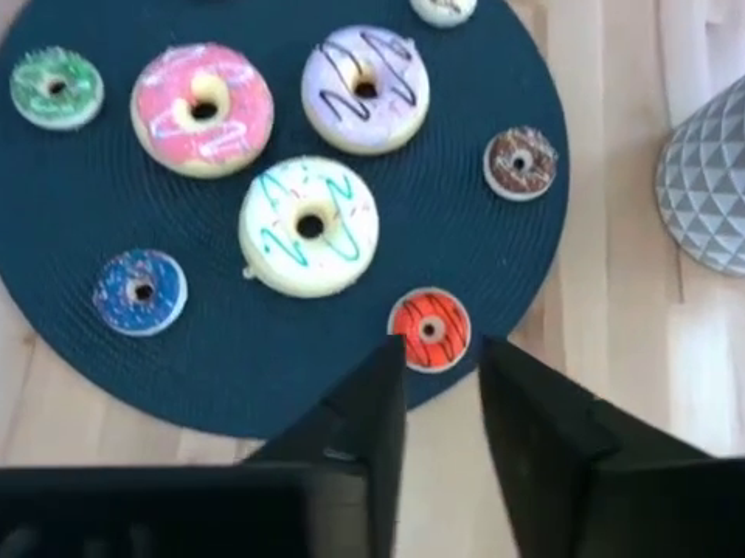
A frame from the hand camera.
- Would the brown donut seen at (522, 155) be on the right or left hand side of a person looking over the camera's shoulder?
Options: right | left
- right
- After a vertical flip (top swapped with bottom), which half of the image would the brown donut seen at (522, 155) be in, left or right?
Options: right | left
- right
